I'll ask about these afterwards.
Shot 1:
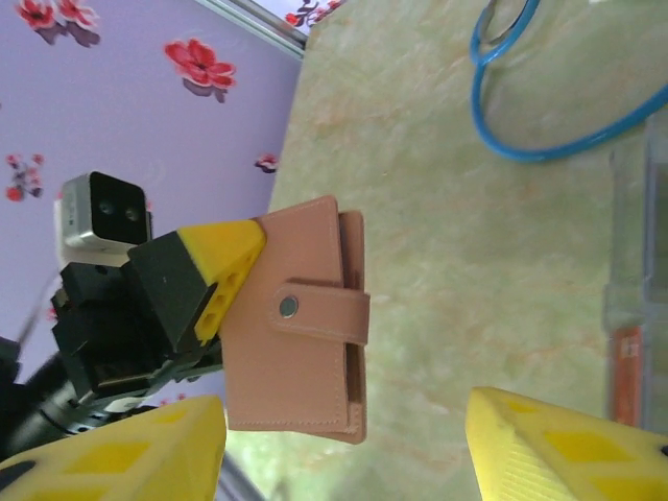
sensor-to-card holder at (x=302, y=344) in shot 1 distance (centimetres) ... 18.1
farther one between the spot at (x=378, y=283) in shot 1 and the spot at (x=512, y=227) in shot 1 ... spot at (x=378, y=283) in shot 1
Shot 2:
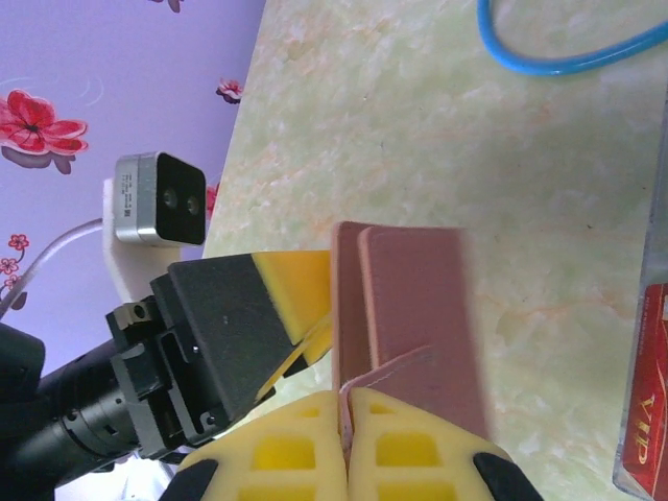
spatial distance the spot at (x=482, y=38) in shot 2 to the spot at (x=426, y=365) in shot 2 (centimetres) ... 25.6
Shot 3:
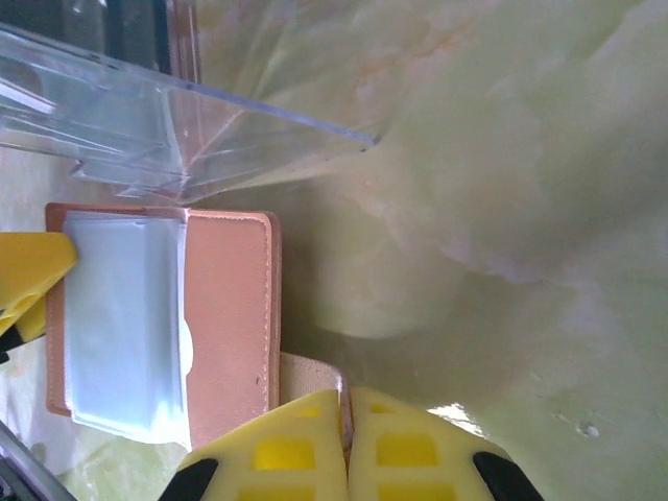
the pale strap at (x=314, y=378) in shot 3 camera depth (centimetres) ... 12.1
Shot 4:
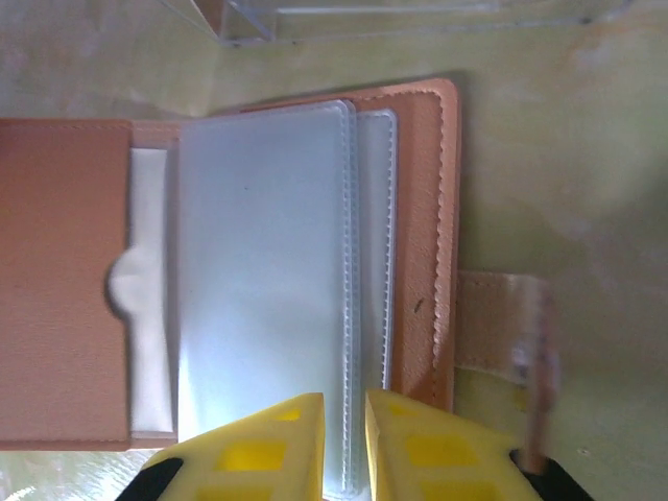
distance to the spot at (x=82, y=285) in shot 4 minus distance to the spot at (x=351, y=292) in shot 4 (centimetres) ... 3.4
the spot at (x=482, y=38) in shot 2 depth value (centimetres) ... 28.7
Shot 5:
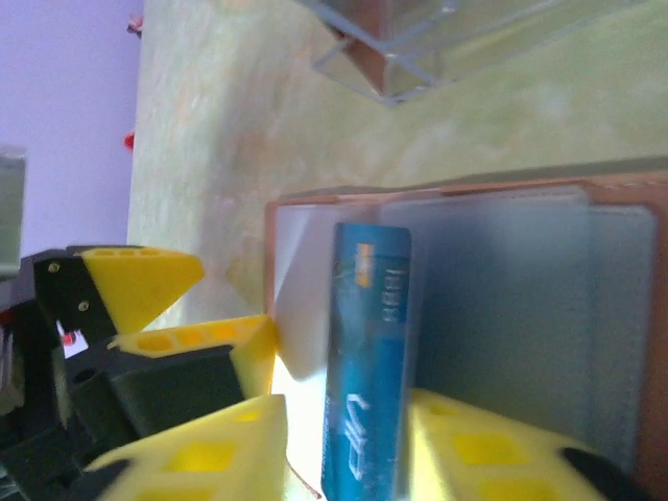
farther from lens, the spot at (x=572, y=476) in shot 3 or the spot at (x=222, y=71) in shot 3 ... spot at (x=222, y=71) in shot 3
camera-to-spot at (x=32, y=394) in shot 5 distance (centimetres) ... 14.1
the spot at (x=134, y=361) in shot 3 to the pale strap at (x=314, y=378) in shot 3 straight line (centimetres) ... 9.4
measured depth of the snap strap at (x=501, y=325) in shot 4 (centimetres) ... 8.7
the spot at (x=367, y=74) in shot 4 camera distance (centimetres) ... 10.0
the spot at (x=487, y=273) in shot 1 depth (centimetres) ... 32.7
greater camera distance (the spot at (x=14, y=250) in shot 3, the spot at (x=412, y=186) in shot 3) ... spot at (x=14, y=250) in shot 3
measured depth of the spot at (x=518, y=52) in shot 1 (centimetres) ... 34.8
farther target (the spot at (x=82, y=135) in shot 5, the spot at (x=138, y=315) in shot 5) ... spot at (x=82, y=135) in shot 5
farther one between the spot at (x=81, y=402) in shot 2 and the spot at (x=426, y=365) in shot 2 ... spot at (x=81, y=402) in shot 2
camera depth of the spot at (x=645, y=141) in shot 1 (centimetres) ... 25.7
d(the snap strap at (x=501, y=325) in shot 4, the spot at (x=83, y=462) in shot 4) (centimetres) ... 17.9
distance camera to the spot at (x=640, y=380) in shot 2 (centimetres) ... 18.2
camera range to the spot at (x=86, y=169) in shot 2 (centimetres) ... 53.9
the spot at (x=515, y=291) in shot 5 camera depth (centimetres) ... 8.5
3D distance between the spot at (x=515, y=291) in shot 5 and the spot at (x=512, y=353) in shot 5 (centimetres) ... 1.3
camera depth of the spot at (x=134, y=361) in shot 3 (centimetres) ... 17.1
